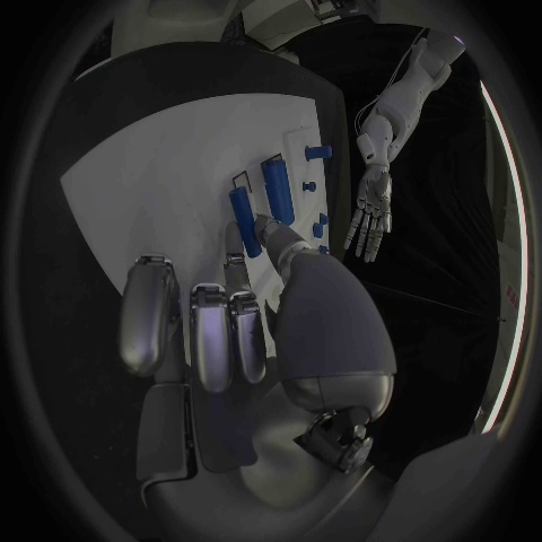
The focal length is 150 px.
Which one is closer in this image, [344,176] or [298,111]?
[298,111]

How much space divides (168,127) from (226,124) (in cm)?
5.9

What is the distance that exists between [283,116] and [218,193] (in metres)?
0.150

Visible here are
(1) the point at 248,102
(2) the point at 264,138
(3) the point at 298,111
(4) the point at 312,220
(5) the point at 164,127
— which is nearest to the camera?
(5) the point at 164,127

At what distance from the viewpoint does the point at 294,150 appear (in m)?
0.204

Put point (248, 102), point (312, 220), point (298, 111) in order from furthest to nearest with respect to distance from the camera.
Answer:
point (312, 220) > point (298, 111) > point (248, 102)

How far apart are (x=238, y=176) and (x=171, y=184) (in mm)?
63

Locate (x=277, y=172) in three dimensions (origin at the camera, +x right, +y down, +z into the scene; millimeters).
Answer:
(11, -83, 148)

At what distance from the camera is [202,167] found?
118mm

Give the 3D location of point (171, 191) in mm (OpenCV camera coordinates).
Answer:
(-76, -51, 102)

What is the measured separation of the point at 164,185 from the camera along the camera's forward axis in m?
0.097

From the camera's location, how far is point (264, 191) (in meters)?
0.162

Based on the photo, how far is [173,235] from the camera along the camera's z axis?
0.110 m

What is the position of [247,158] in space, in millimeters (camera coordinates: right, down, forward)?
(-21, -100, 152)

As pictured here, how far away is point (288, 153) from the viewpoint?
0.197 metres

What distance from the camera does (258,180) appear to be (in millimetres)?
153

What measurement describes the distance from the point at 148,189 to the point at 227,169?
77mm

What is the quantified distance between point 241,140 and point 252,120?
0.101ft

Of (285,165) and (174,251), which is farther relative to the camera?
(285,165)

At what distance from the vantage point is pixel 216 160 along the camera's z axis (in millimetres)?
126

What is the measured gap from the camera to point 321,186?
0.302 metres

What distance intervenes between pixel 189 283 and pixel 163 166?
3.30 inches

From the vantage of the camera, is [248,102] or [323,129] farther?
[323,129]
